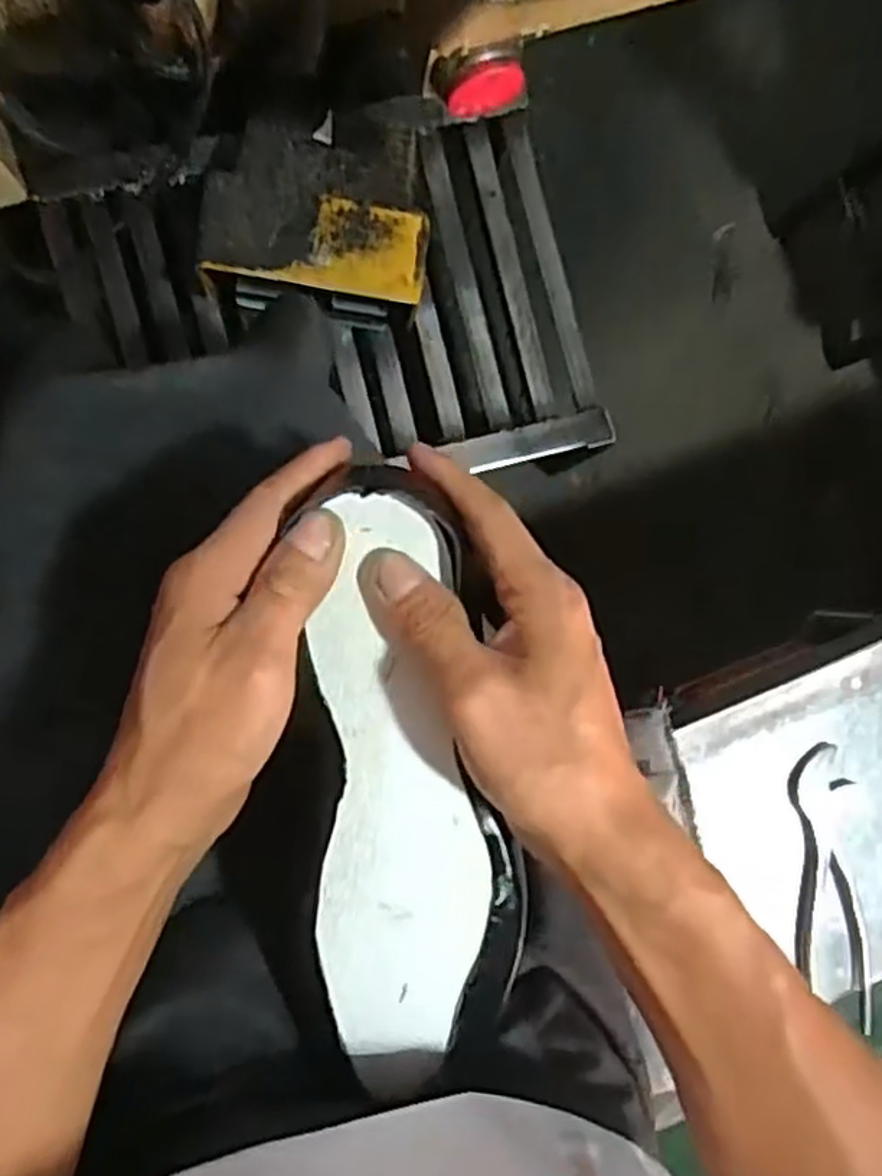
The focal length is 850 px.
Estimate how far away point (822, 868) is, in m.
0.584
